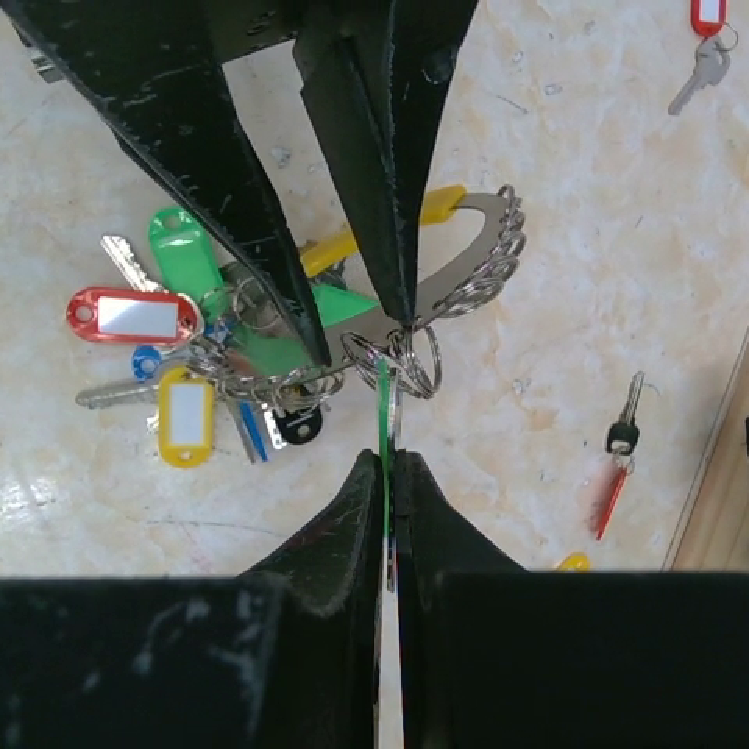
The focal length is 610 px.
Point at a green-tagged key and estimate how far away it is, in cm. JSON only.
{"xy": [181, 242], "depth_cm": 24.7}
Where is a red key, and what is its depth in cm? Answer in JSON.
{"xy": [102, 315], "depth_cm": 24.1}
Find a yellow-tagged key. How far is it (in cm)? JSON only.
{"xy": [184, 394], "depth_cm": 26.4}
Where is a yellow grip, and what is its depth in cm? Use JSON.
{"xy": [326, 258], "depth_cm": 25.3}
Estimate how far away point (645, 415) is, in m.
0.383
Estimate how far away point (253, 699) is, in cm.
3.0
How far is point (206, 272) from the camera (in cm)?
25.4
